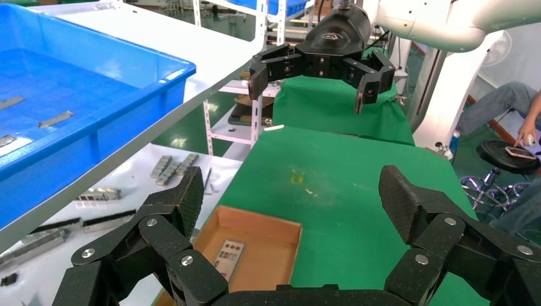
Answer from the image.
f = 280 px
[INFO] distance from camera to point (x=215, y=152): 2.12 meters.
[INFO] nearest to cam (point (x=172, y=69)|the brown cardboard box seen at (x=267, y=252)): Point (x=172, y=69).
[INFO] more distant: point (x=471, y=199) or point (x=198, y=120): Point (x=198, y=120).
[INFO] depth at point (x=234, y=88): 1.61 meters.
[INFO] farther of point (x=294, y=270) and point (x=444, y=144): Point (x=444, y=144).
